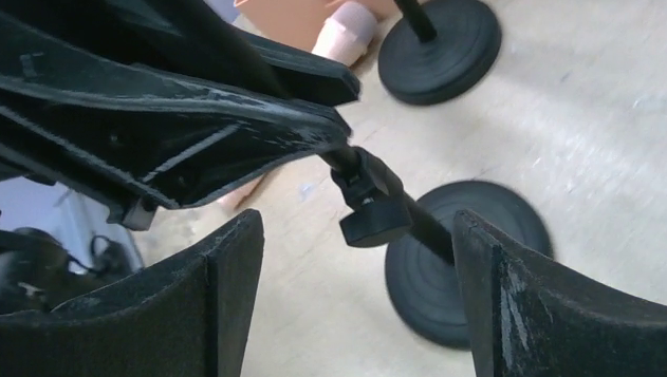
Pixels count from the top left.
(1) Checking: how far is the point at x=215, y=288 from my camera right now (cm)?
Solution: 10.4 cm
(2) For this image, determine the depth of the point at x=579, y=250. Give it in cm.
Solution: 26.5 cm
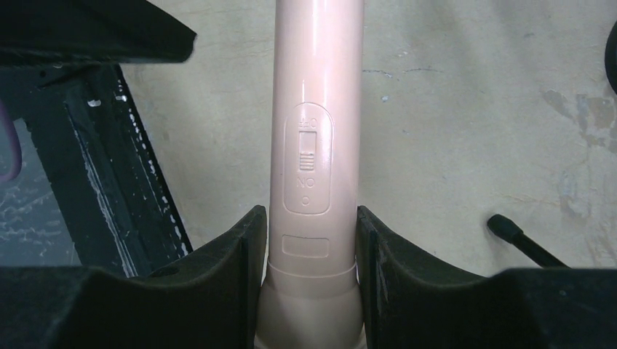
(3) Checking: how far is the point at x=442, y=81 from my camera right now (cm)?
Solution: 28.7 cm
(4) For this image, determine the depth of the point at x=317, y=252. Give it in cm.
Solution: 11.1 cm
